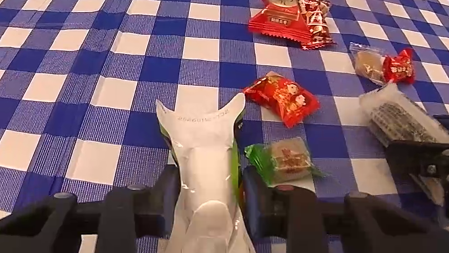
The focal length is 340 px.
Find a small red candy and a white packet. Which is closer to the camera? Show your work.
Small red candy: pixel (277, 93), depth ≈ 20.6 cm
White packet: pixel (210, 230), depth ≈ 12.6 cm
Compare the depths: 12.6 < 20.6
Answer: white packet
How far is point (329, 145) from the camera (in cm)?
20.1
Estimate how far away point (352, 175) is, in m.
0.19
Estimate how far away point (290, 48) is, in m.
0.27
